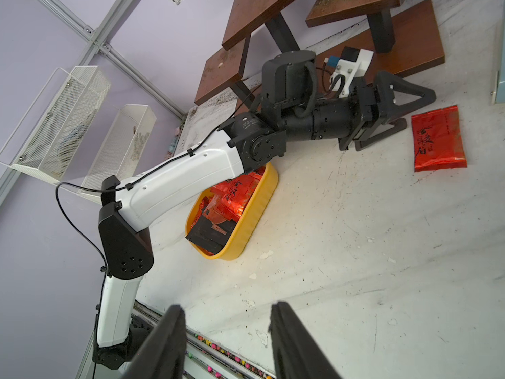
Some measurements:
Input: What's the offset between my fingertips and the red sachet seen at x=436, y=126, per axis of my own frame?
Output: 12.2 inches to the right, 0.4 inches up, 11.0 inches forward
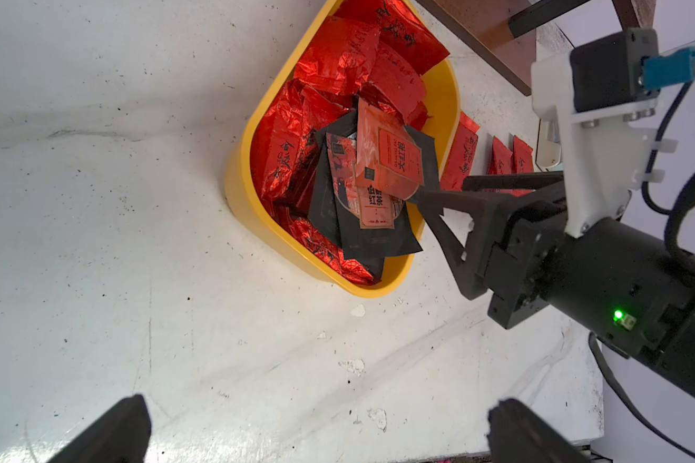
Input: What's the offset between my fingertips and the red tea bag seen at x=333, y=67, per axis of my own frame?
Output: 0.3 inches to the right, 2.4 inches up, 9.3 inches forward
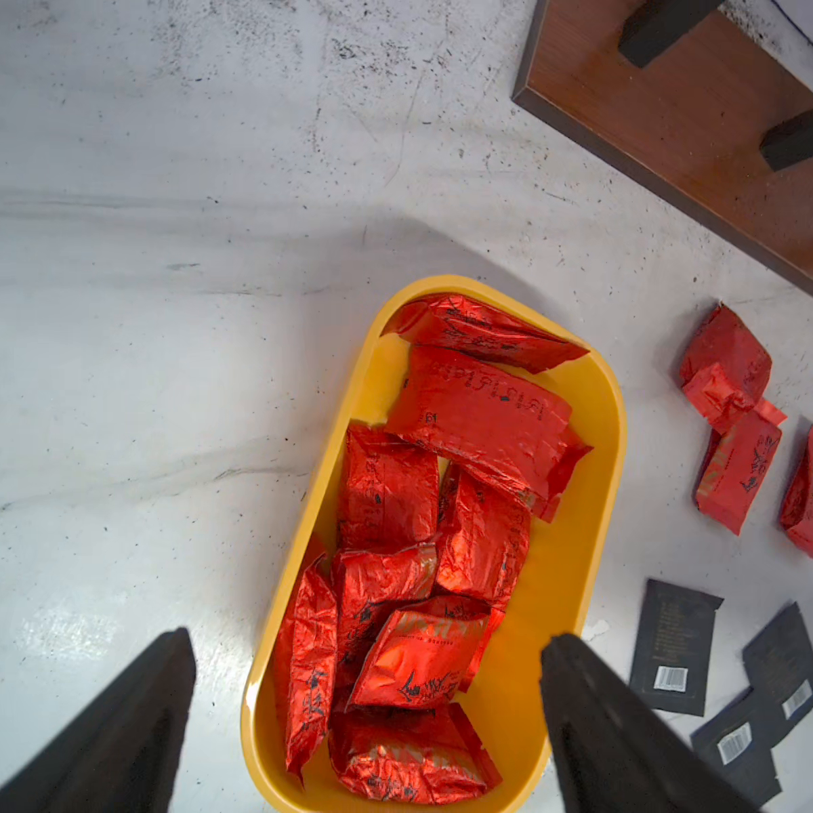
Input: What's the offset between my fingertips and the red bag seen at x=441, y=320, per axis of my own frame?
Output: 1.4 inches to the right, 0.7 inches up, 6.4 inches forward
